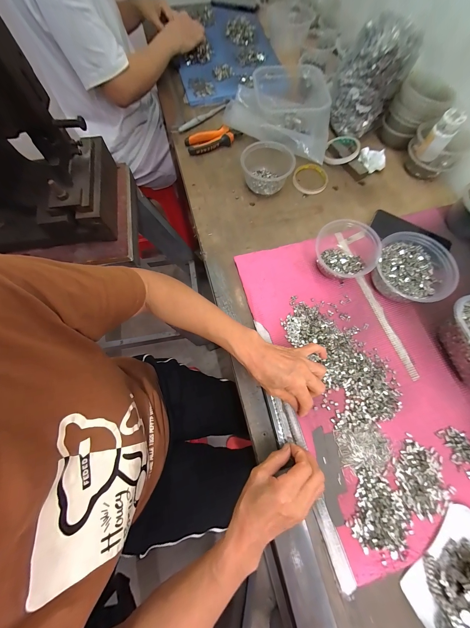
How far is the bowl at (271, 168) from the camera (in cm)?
51.3
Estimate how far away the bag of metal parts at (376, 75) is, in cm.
52.6
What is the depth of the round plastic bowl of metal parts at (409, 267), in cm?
41.5
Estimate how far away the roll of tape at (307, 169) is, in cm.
54.1
